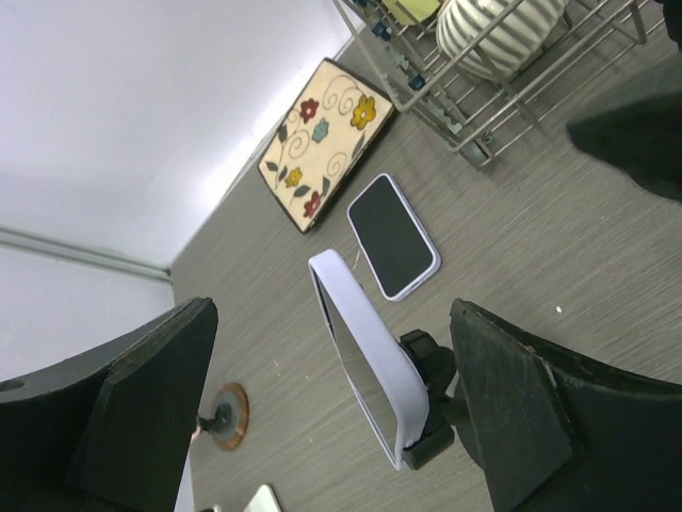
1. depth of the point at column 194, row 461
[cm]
Estimated at 64.3 cm.
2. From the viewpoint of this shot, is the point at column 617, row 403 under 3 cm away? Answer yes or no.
No.
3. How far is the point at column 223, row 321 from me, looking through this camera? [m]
Around 0.688 m.
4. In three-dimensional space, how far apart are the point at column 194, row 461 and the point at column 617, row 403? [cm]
About 70.2 cm.
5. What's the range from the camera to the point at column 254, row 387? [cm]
Roughly 58.8 cm.
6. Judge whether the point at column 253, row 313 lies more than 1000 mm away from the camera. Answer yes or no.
No.
